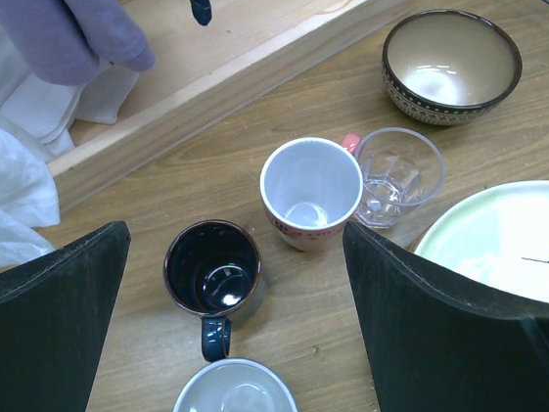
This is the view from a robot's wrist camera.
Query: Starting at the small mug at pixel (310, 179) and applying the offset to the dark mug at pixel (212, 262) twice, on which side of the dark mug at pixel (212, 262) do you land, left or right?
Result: left
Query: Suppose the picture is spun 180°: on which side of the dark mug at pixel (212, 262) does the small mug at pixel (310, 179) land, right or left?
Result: left
